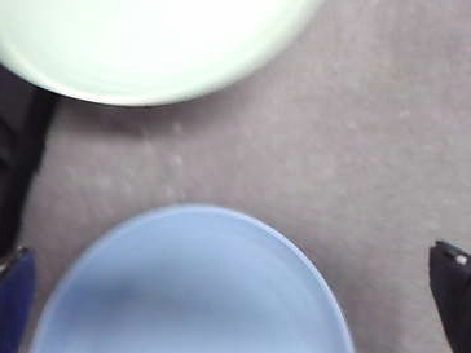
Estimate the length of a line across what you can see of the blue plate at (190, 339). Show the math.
Actual span ≈ 19.5 cm
Edges: (35, 330), (347, 330)
Span in pixels = 347 - 35 = 312 px
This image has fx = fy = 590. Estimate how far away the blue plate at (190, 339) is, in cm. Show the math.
Distance from the camera = focal length × actual span / span in pixels = 590 × 19.5 / 312 = 36.9 cm
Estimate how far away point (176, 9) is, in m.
0.367
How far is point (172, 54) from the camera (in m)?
0.358
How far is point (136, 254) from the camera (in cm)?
38.4
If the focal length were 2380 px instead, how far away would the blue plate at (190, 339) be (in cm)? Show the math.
Distance from the camera = focal length × actual span / span in pixels = 2380 × 19.5 / 312 = 148.8 cm
